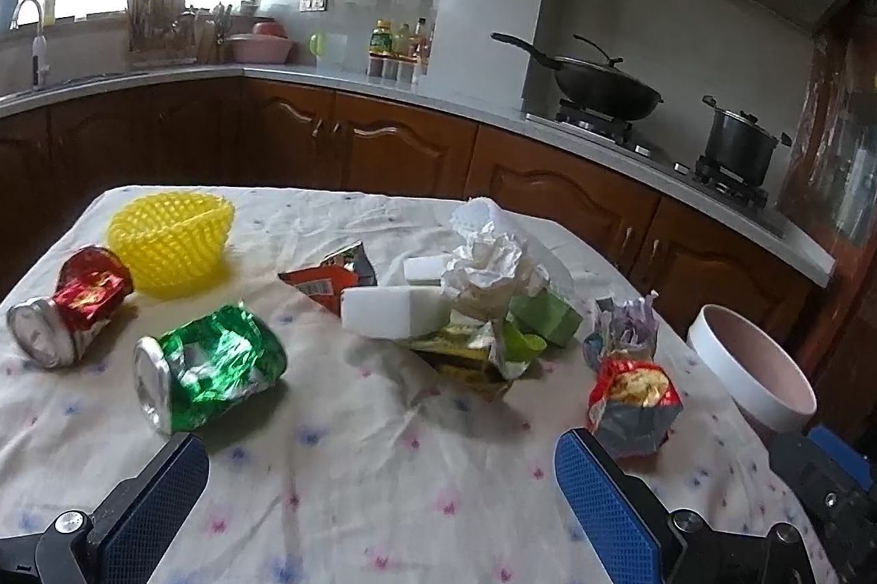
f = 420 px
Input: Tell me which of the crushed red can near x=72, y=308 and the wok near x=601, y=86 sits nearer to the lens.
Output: The crushed red can
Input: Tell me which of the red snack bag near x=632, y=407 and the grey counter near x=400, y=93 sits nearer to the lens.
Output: The red snack bag
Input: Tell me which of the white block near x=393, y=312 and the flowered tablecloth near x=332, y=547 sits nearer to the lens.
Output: The flowered tablecloth
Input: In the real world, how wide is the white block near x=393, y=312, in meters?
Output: 0.034m
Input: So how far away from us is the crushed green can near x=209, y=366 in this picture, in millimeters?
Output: 222mm
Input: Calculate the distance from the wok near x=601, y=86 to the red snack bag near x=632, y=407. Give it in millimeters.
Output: 1025mm
